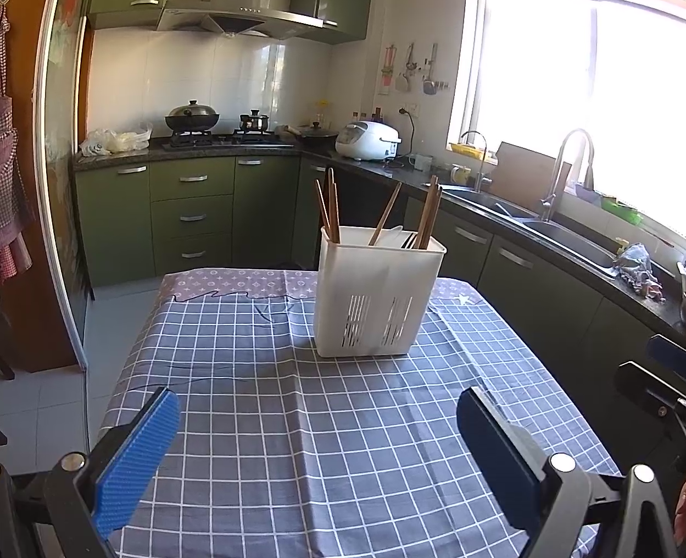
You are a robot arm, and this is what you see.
The camera's distance to the blue-grey checked cloth at pixel (320, 488) comes out to 26 cm.
From point (319, 47) to the blue-grey checked cloth at pixel (320, 488) it is 267 cm.
The distance between the lens and the white slotted utensil holder at pixel (378, 294) is 39 cm.
Point (515, 294) lies at roughly 95 cm from the camera.
Point (547, 84) lies at a distance from the white slotted utensil holder at pixel (378, 294) of about 158 cm.
